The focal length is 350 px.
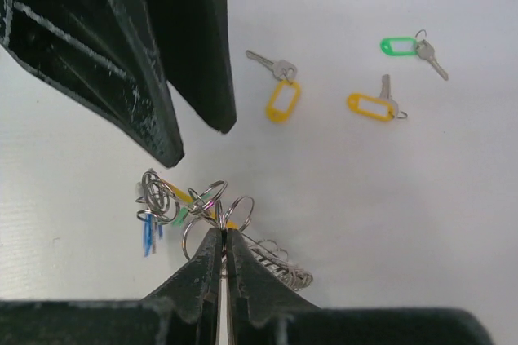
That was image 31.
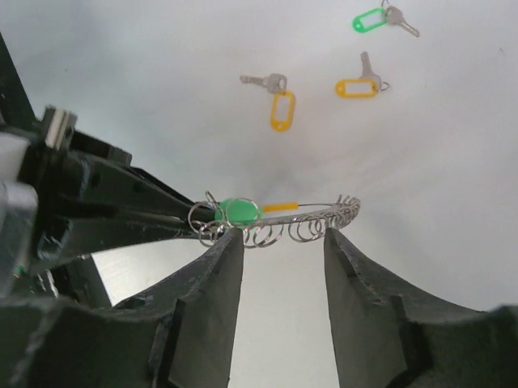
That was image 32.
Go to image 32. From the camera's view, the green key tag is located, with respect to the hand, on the right.
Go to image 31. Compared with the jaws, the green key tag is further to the right in the image.
